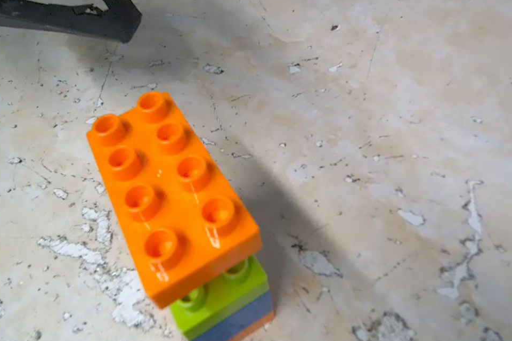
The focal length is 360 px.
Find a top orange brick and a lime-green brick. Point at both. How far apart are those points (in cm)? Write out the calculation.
Top orange brick: at (192, 233), depth: about 9.1 cm
Lime-green brick: at (237, 286), depth: about 11.1 cm
Gap across the image: about 2.2 cm
Depth gap = 11.1 - 9.1 = 2.0 cm
Total distance = sqrt(gap across the image^2 + depth gap^2) = sqrt(2.2^2 + 2.0^2) = 3.0 cm
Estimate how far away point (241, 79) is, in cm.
22.3
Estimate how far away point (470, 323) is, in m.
0.13
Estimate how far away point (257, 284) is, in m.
0.11
